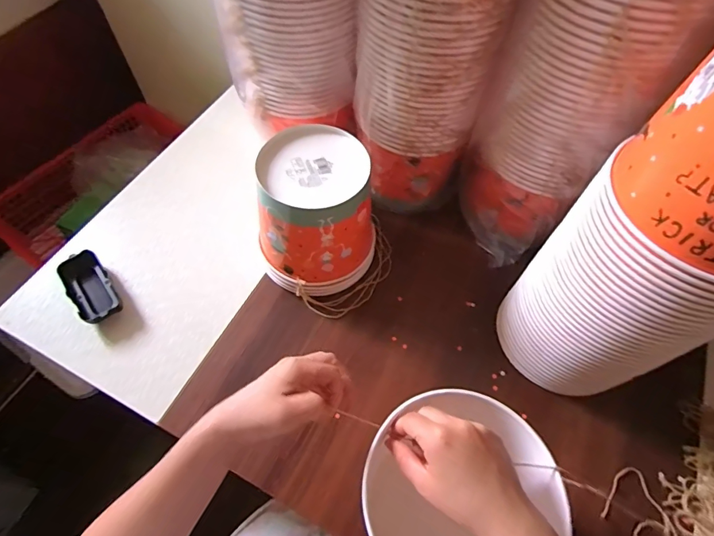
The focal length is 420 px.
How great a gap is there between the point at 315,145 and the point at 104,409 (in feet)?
3.670

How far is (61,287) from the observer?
56.0cm

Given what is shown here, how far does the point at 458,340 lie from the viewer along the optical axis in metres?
0.552

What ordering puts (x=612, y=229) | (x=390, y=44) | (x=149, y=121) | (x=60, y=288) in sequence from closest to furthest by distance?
(x=612, y=229) < (x=390, y=44) < (x=60, y=288) < (x=149, y=121)

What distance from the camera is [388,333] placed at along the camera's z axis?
559 millimetres

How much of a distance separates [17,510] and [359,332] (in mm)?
1084

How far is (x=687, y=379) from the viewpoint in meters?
0.519

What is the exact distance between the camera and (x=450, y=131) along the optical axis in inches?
20.47

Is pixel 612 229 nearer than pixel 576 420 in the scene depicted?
Yes

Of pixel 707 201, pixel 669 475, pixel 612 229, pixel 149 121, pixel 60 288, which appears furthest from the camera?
pixel 149 121

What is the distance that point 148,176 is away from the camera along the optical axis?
68.9cm

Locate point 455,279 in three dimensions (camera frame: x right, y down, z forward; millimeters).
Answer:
(136, 16, 594)

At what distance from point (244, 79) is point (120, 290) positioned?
328mm

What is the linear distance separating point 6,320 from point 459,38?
2.115ft

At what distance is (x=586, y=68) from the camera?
38.4 cm

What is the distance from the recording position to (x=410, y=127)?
0.507m

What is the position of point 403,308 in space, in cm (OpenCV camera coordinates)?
(6.2, 5.5, 57.6)

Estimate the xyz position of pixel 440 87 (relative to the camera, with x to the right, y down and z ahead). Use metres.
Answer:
(0.090, -0.196, 0.463)

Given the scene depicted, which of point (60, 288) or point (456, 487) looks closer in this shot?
point (456, 487)

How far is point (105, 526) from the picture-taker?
358 millimetres

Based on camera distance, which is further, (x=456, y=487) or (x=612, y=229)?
(x=612, y=229)

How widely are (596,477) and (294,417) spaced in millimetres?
365

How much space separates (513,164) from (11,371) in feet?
4.379
